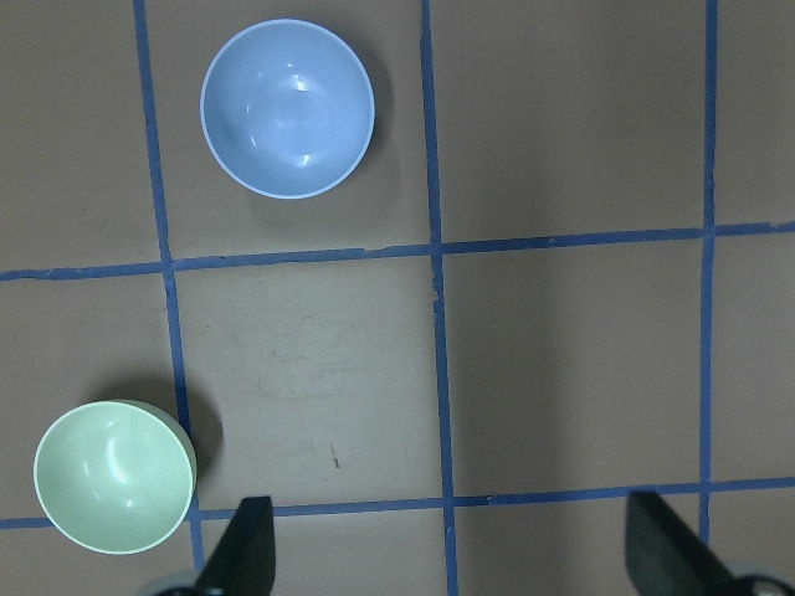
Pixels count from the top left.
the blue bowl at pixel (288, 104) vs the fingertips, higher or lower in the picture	higher
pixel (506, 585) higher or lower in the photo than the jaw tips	lower
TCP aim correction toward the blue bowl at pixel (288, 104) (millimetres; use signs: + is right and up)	[-110, 184]
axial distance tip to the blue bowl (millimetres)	348
